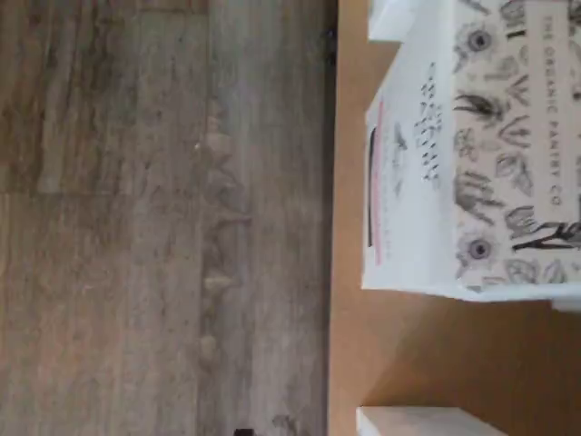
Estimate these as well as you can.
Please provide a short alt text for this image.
A white box from The Organic Pantry Co rests on a tan surface beside a wood-look floor.

What's the depth of point (339, 347) in this frame, in cm? Reply in plain English.
Relative to the camera, point (339, 347) sits at a depth of 35.7 centimetres.

From this vantage point, how far off is the tan board near (349, 273), in cm? Reply in plain English.
The z-distance from the camera to the tan board near (349, 273) is 36.2 centimetres.

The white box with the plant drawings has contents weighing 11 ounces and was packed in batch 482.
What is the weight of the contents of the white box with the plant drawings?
The contents of the box weigh 11 ounces.

Find the real distance, not the image one, between the tan board near (349, 273) and point (332, 97). Give it in cm. Reply in plain English.
In the real scene, the tan board near (349, 273) and point (332, 97) are separated by 16.1 centimetres, point to point.

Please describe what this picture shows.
The picture shows a white box decorated with plant drawings on a tan surface, with other white objects partly in view and a wood-look floor to the left.

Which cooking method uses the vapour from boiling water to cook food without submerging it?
Steaming

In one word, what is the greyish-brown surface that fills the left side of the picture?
Floor

closer to camera: point (154, 195) or point (345, 271)? Reply in plain English.
Of point (154, 195) and point (345, 271), the one in front from the camera's view is point (345, 271).

